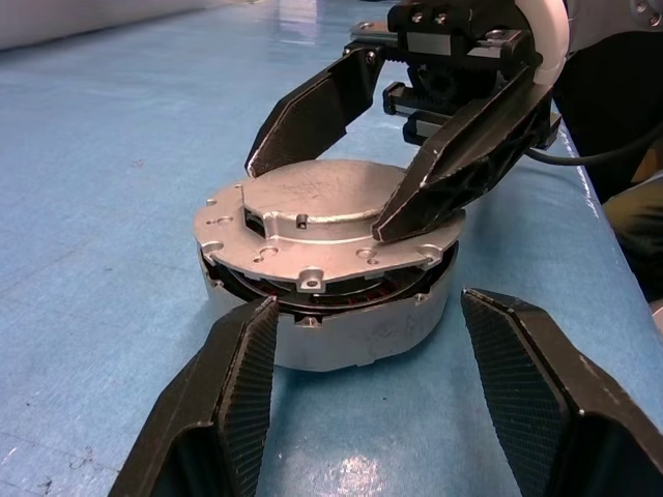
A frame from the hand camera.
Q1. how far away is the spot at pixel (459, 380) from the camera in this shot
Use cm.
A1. 14.1 cm

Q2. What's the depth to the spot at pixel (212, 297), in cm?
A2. 12.6 cm

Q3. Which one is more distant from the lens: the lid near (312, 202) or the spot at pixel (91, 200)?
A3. The spot at pixel (91, 200)

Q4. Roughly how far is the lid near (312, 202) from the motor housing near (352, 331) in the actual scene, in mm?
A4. 41 mm

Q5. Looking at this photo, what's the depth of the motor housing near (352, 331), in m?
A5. 0.117 m

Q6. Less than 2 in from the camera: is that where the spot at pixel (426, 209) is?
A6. No

